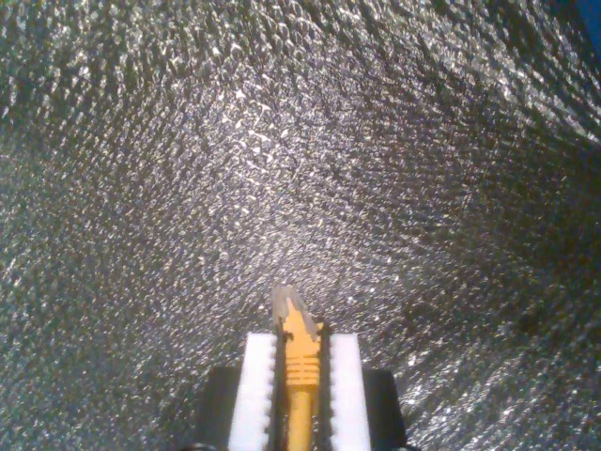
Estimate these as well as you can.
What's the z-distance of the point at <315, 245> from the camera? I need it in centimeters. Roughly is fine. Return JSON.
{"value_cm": 33}
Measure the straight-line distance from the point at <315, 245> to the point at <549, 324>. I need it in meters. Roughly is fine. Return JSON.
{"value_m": 0.14}
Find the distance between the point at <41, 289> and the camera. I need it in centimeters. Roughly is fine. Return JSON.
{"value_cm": 32}
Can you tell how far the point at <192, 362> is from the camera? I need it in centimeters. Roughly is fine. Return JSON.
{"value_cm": 31}
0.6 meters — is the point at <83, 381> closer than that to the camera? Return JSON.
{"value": true}
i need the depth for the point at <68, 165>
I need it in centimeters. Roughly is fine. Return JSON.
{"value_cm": 34}
